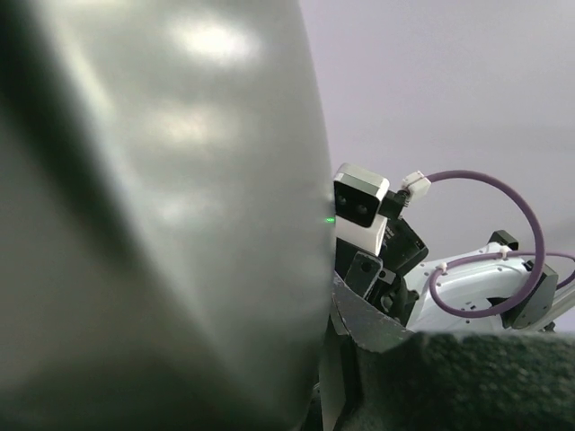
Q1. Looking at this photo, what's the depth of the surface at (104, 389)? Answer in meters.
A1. 0.060 m

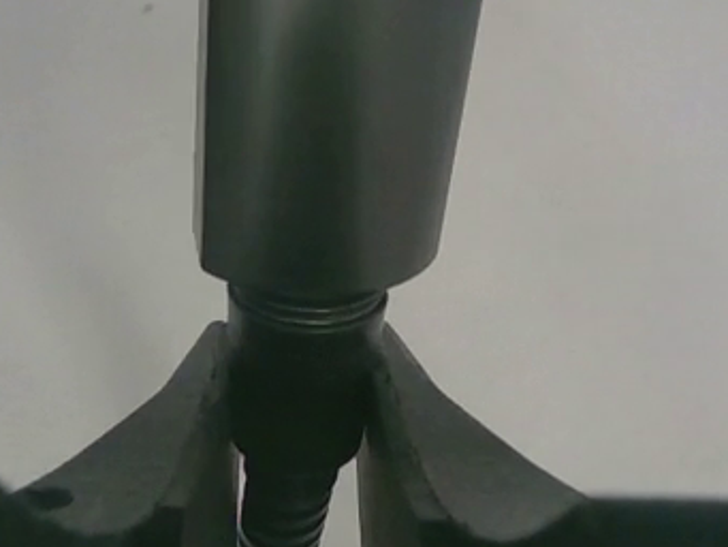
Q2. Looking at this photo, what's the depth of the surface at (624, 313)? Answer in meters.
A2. 0.381 m

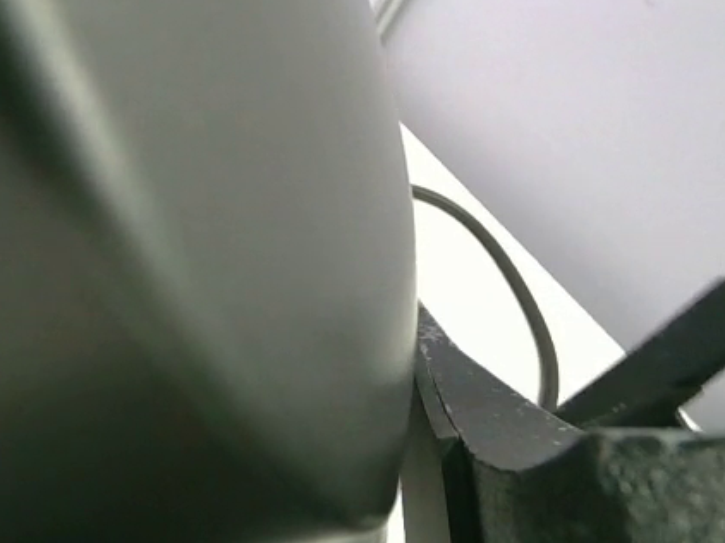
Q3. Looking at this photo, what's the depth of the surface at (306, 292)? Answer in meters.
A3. 0.067 m

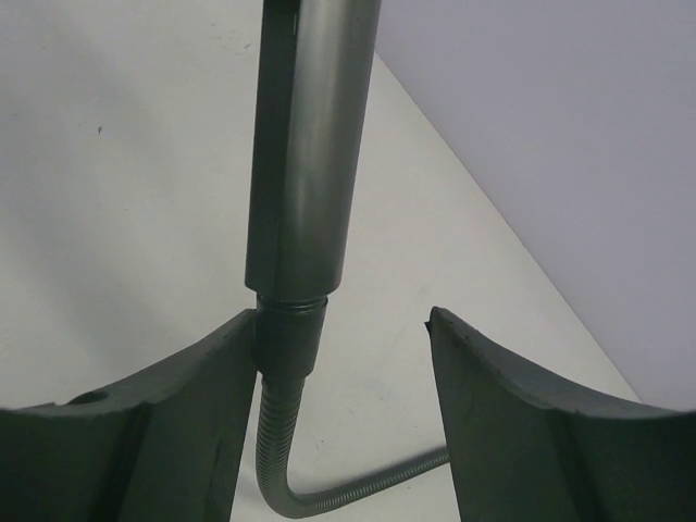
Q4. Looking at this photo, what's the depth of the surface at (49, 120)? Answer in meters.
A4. 0.297 m

